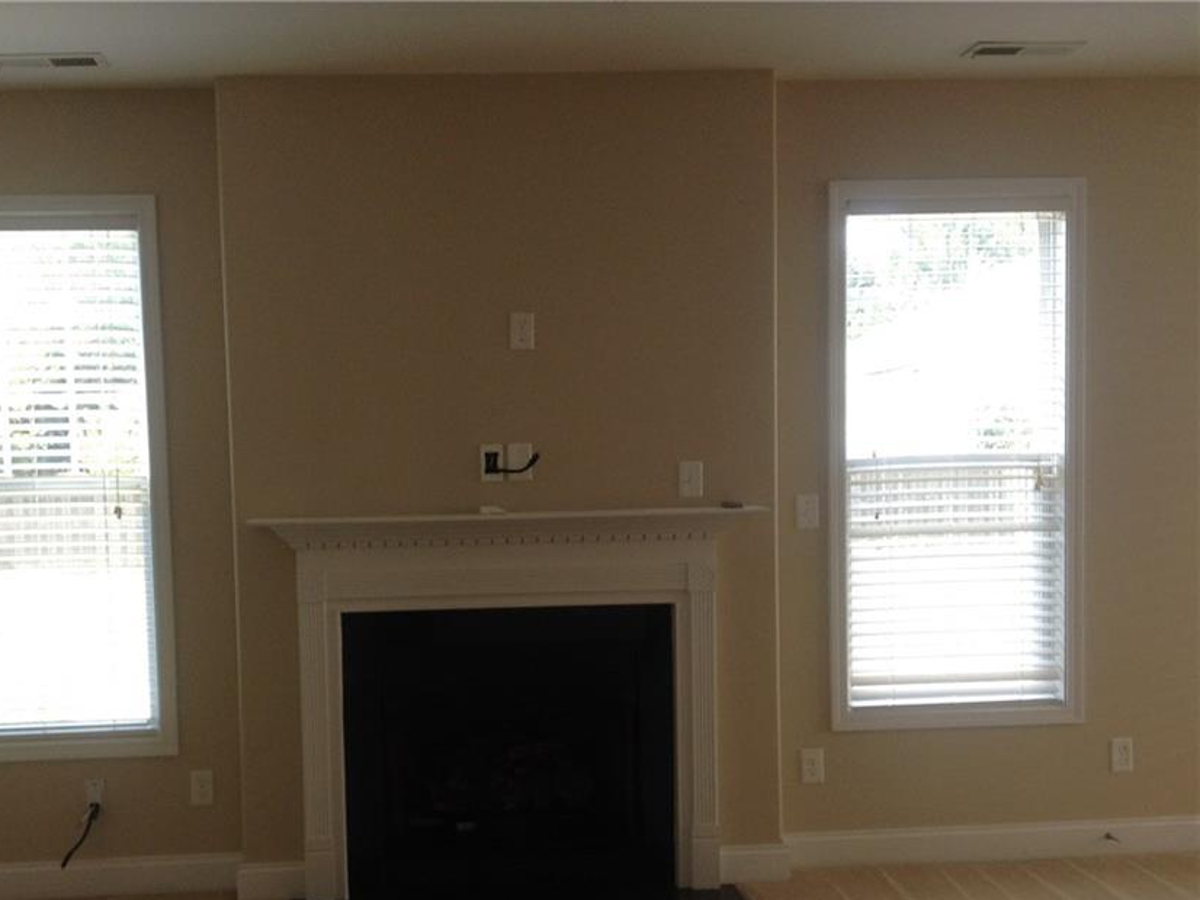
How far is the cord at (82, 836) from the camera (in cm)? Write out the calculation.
Edge pixels: (99, 801), (65, 869)
Actual size ≈ 26.0 cm
Size in the image = √((99 − 65)² + (869 − 801)²) = 76 px
Focal length ≈ 1420 px
Distance from the camera = focal length × actual size / size in the image = 1420 × 26.0 / 76 = 485.8 cm
